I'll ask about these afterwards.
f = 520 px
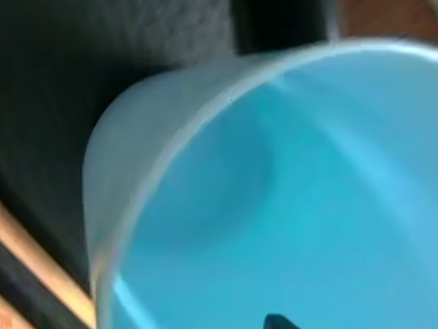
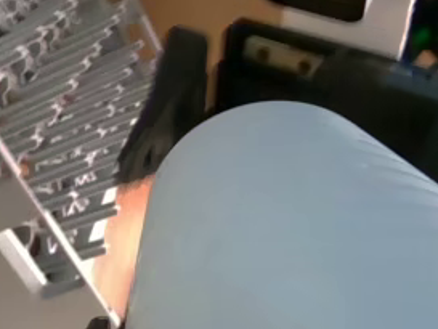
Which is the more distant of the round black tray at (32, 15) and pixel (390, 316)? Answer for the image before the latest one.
the round black tray at (32, 15)
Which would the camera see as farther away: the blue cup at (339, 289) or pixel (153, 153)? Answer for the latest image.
The more distant is pixel (153, 153).
